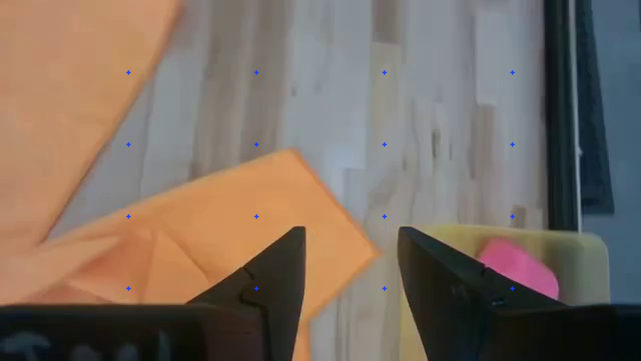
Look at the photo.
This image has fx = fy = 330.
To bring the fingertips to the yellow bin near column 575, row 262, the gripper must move 25.1cm to the right, 13.8cm down and 18.6cm forward.
